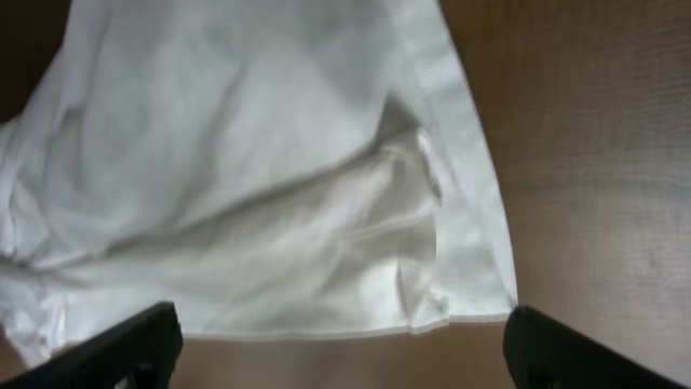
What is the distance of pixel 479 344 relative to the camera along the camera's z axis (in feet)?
0.73

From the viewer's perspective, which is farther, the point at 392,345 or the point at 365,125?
the point at 392,345

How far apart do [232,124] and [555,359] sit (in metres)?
0.19

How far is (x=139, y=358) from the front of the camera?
0.08m

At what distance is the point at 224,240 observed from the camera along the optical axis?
0.26 meters

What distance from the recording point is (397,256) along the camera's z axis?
0.21 metres

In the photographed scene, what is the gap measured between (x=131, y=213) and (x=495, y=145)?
0.27 meters

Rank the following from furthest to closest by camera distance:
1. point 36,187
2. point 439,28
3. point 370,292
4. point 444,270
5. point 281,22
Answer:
point 36,187, point 370,292, point 444,270, point 281,22, point 439,28

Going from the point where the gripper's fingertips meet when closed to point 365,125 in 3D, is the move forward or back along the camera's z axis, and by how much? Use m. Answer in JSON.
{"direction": "forward", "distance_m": 0.088}

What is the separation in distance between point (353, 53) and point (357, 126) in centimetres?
3.6

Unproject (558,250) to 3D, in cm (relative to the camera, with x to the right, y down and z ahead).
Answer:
(11.0, 2.9, 17.8)

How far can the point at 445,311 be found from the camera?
0.722ft

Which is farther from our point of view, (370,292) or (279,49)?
(370,292)

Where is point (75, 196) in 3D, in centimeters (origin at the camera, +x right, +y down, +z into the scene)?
(-23.0, 0.3, 29.8)

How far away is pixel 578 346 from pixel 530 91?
0.12 meters

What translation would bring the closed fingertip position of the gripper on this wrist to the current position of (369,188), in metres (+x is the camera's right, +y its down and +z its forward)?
(0.016, -0.037, 0.104)

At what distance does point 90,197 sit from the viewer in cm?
29.2

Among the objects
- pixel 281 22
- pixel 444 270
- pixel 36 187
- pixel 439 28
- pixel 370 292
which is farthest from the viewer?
pixel 36 187

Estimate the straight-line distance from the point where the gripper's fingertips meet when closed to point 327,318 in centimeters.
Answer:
17.6

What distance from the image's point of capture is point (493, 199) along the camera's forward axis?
0.580 feet

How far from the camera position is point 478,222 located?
0.19 metres

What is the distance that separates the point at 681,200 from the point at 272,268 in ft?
0.76

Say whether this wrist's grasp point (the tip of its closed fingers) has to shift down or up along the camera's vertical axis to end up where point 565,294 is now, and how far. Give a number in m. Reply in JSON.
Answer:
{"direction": "down", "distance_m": 0.020}

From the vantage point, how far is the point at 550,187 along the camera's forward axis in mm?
165

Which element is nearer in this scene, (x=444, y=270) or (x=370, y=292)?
(x=444, y=270)

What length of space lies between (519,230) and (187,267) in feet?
0.81

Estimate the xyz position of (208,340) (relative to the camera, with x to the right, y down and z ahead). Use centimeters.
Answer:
(-12.8, 14.1, 33.4)
